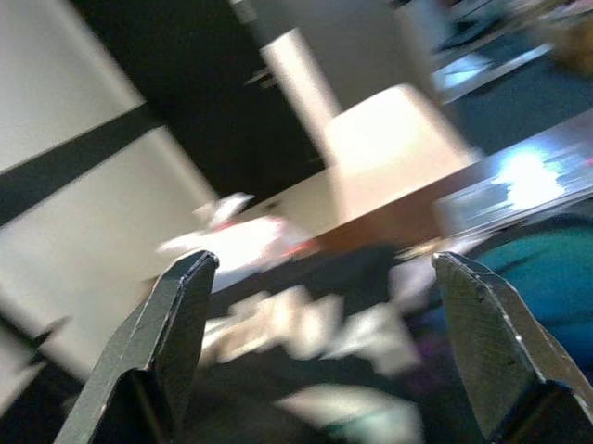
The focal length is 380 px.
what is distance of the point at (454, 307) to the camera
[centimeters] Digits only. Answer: 10.3
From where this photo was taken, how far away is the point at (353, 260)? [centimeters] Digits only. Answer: 23.5
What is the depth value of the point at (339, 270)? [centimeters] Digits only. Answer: 22.8
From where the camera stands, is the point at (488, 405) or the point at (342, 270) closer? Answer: point at (488, 405)
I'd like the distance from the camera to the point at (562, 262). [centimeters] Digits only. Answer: 17.7
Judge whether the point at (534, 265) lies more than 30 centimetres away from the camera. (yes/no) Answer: No
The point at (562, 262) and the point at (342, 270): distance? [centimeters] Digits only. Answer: 11.0
